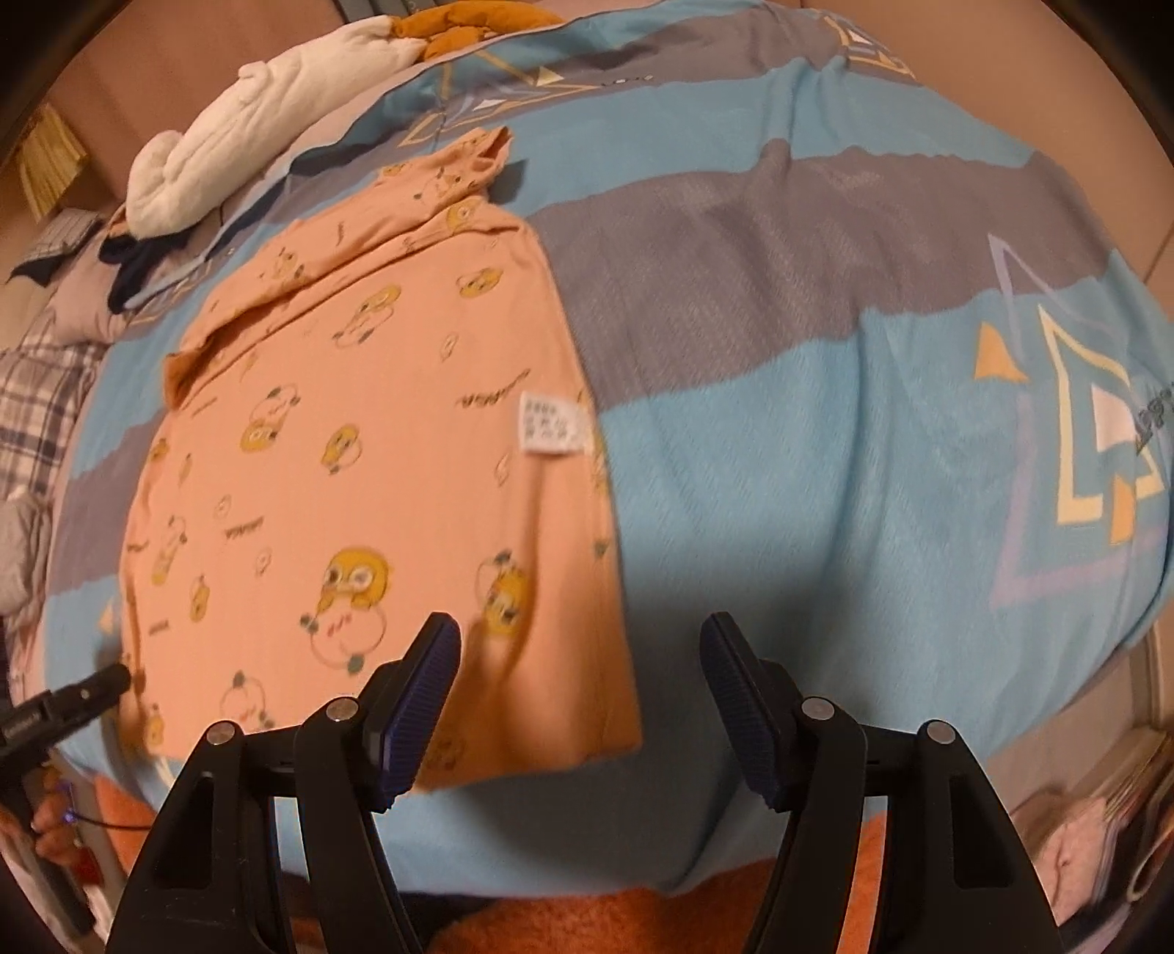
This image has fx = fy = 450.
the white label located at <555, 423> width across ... 2.4 centimetres
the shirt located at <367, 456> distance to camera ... 17.6 centimetres
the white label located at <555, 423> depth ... 15.2 centimetres
